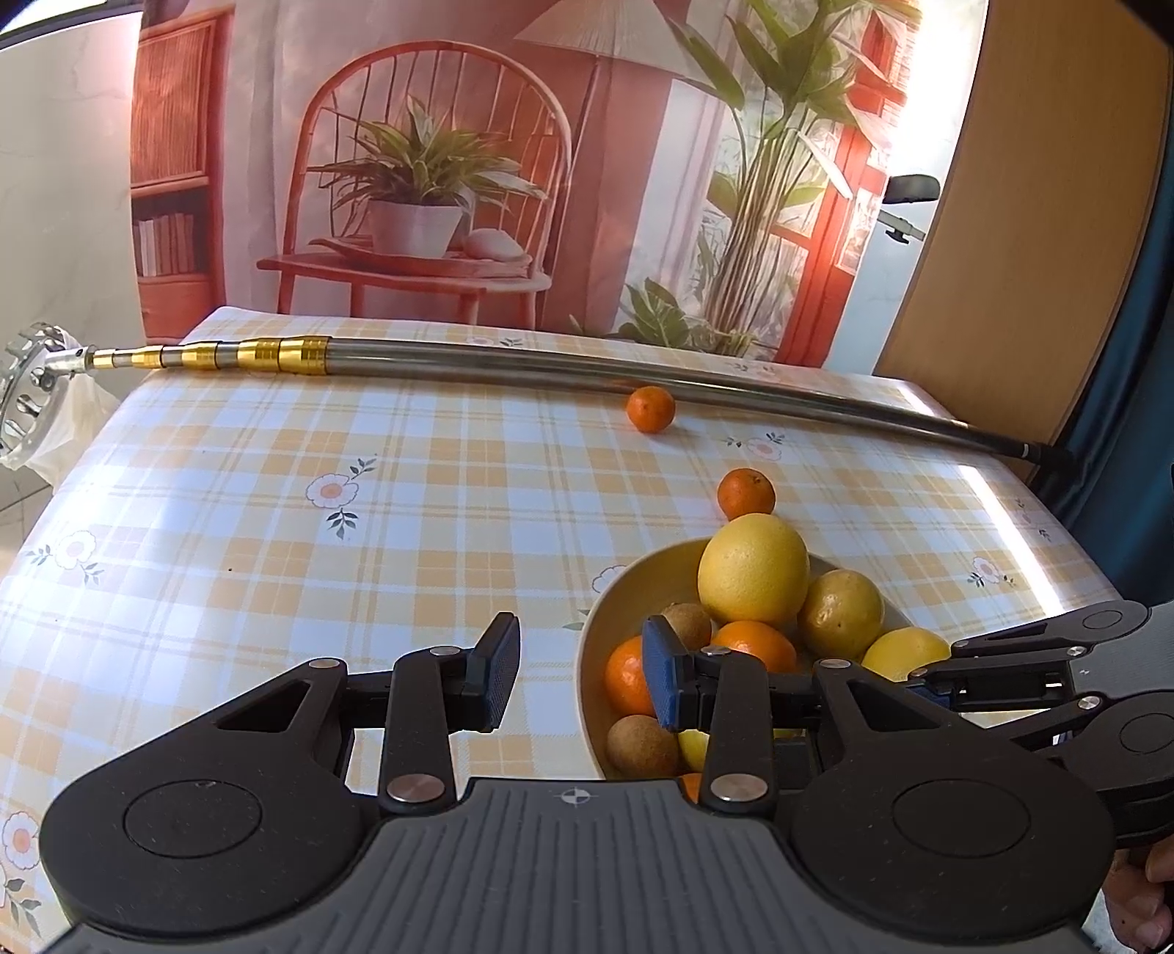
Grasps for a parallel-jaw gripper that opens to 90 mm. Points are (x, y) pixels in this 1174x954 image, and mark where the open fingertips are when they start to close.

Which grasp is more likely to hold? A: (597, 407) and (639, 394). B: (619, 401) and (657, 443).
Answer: B

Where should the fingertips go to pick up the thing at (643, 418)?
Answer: [[605, 411], [690, 429]]

